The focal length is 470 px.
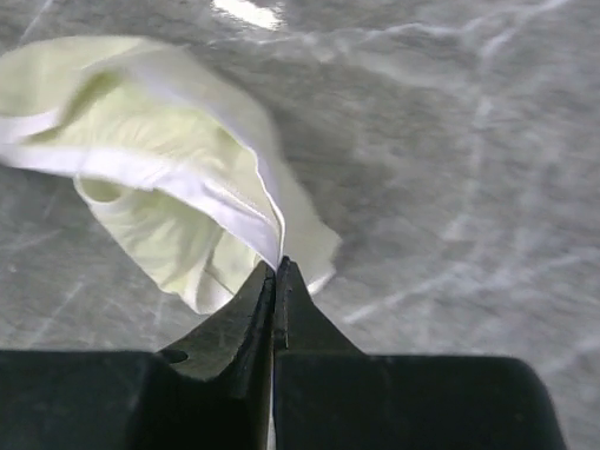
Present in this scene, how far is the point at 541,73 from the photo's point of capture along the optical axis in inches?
9.84

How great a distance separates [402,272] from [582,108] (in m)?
0.14

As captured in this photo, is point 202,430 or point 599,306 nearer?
point 202,430

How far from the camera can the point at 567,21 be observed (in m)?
0.24

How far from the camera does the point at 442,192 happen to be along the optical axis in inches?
10.77

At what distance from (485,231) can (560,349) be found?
0.09m

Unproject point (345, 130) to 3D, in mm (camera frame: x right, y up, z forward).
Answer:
(27, 56, 272)

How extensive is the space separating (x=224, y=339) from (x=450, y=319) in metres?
0.24

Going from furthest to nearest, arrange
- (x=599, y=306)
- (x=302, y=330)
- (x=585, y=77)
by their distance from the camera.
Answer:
(x=599, y=306) > (x=585, y=77) > (x=302, y=330)

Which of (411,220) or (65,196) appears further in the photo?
(65,196)

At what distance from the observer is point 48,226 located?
0.32 metres

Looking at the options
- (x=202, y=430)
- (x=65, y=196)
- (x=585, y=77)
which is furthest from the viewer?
(x=65, y=196)

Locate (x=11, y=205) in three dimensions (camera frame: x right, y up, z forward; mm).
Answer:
(-202, 14, 318)

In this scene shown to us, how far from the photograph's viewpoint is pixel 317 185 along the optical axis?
28.3cm

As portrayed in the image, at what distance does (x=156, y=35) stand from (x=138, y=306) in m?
0.18

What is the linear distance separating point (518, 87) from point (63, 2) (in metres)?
0.27

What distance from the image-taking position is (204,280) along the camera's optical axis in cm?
29.6

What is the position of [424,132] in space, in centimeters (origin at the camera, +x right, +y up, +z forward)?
(7.2, 5.3, 26.7)

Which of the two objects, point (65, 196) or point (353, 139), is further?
point (65, 196)

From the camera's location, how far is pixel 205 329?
0.09 meters

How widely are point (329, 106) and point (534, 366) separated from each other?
8.13 inches

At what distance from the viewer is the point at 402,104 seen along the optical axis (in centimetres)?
26.4

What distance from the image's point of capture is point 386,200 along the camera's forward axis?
28.0 cm
